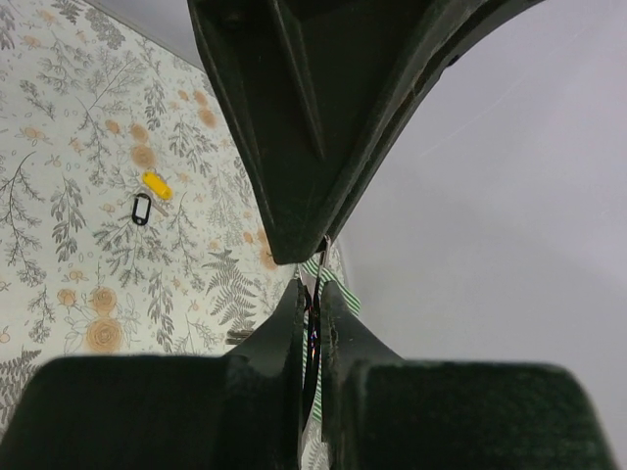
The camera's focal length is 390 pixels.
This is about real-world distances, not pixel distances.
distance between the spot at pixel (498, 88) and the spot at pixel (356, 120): 77.8 centimetres
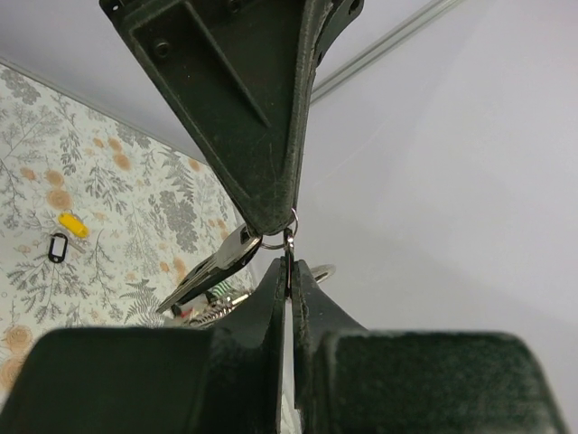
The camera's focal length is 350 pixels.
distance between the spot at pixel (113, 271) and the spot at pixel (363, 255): 50.6 centimetres
